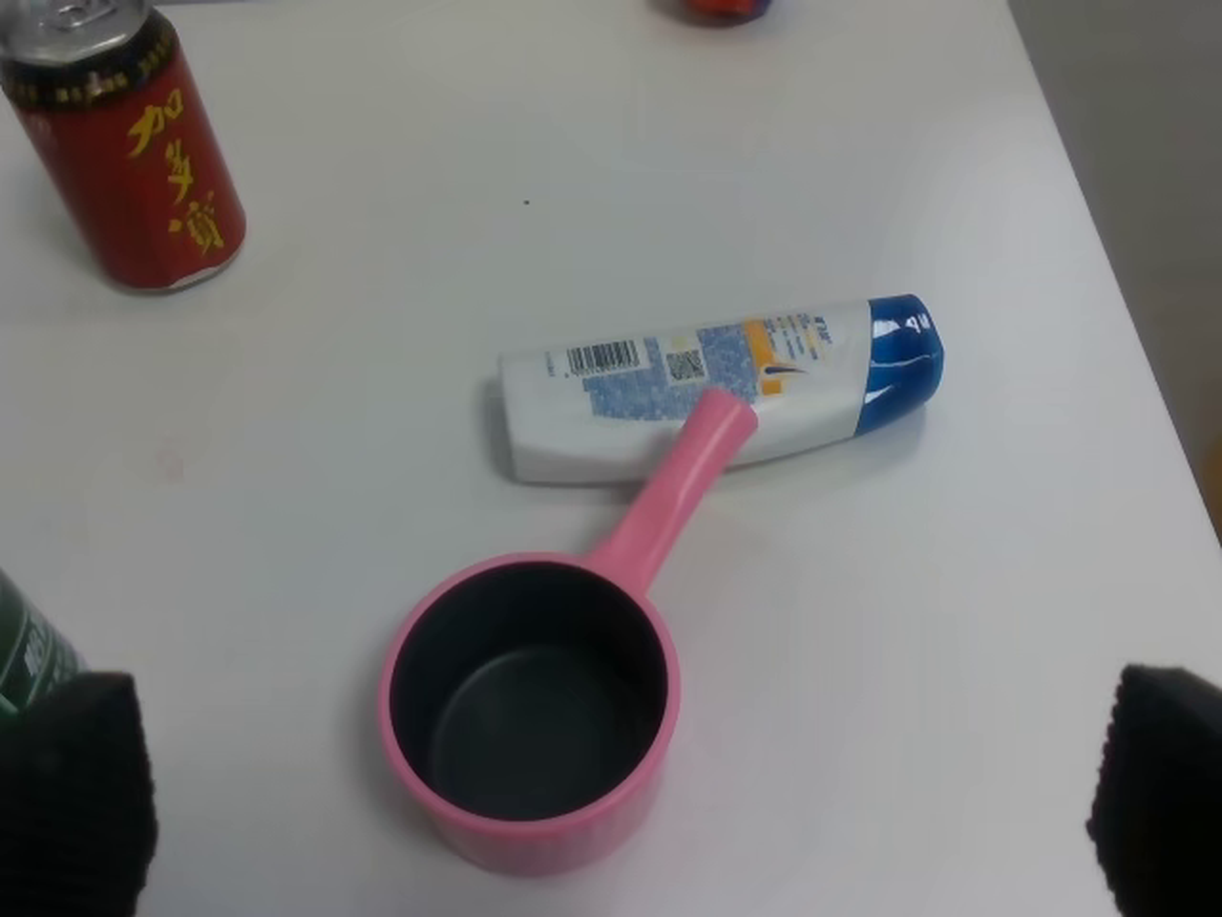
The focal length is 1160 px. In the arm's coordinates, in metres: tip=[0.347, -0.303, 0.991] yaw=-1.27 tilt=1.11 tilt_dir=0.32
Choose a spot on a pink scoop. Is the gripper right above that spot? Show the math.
Pink scoop: at (520, 841)
Going straight down, the gripper lands: below the picture
Error right in the picture ≈ -0.028 m
Error up in the picture ≈ 0.072 m
Picture right, in the arm's axes = (cos(yaw), sin(yaw)) = (cos(-1.27), sin(-1.27)) = (0.296, -0.955)
Picture up, in the arm's axes = (-sin(yaw), cos(yaw)) = (0.955, 0.296)
Move = error right · picture right + error up · picture up = -0.028 · (0.296, -0.955) + 0.072 · (0.955, 0.296) = (0.060, 0.048) m
Goal = tip + move = (0.347, -0.303) + (0.060, 0.048) = (0.407, -0.255) m
Distance to move = √(0.060² + 0.048²) = 0.077 m
Lined up (within 0.02 m)? 0.077 ≥ 0.02, so no
